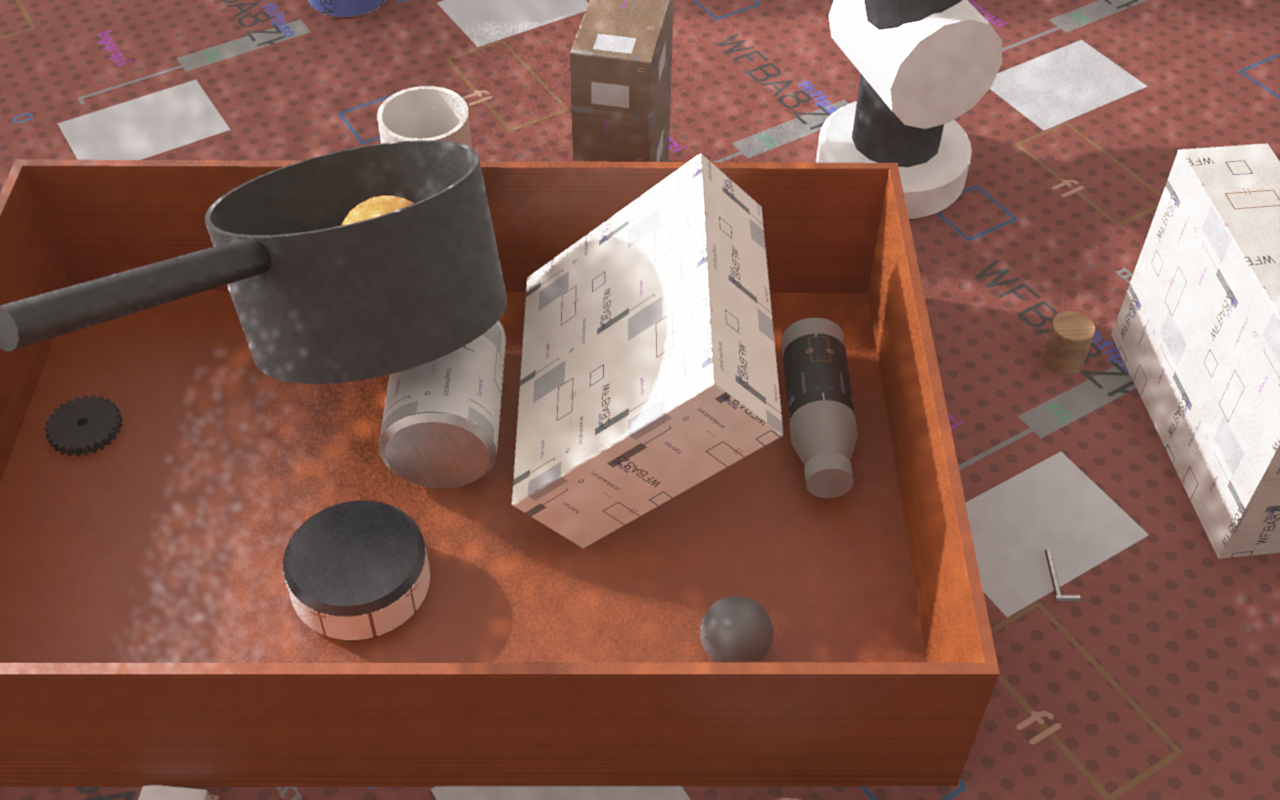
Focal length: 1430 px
[INFO] farther item, the point at x=1033, y=82 vs the bottle at x=820, y=404: The point at x=1033, y=82.
[INFO] the hex key at x=1055, y=581 distance from viewpoint: 34.9 inches.
[INFO] the can at x=357, y=570 camera distance: 33.3 inches.
[INFO] the ball at x=736, y=631 ↔ the can at x=357, y=570 distance: 8.9 inches.
[INFO] camera depth of the ball at x=736, y=631: 32.0 inches.
[INFO] extra depth of the point at x=1002, y=83 over the point at x=53, y=769: 18.2 inches.
[INFO] the point at x=54, y=192 distance from viewpoint: 38.6 inches.
[INFO] the point at x=475, y=508 camera depth: 36.2 inches.
